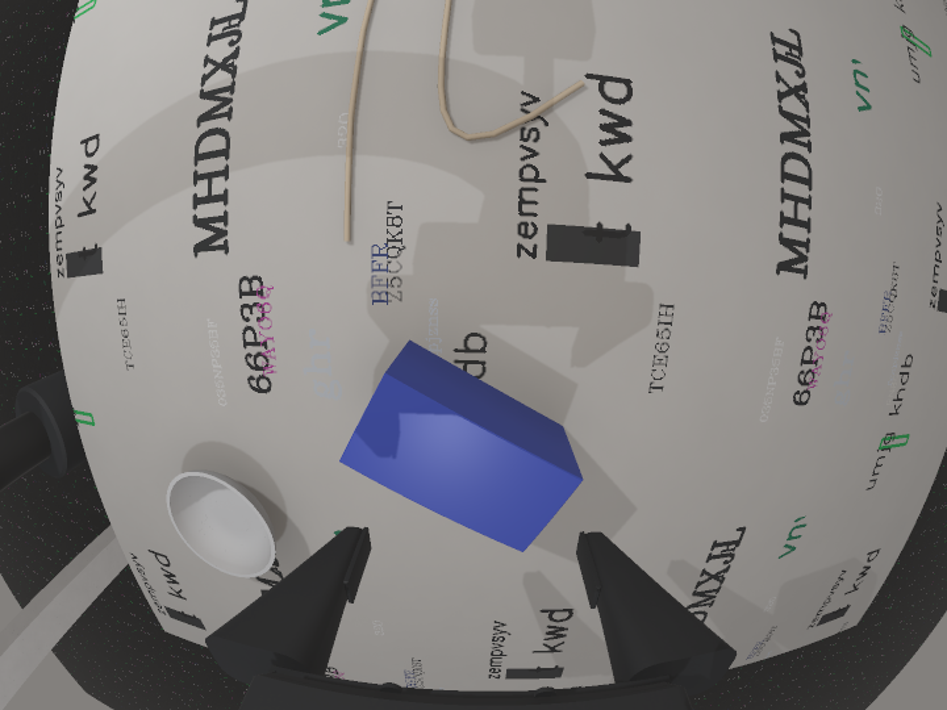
required end effector move to reach the block located at (463,449) = Left: 0.5 centimetres, up: 1.8 centimetres, forward: 4.0 centimetres.
end effector aim correction toward the bowl located at (221,522) = Left: 18.8 centimetres, down: 8.6 centimetres.
approach-axis distance from the jaw tips to the spot at pixel (768,363) = 9.7 centimetres.
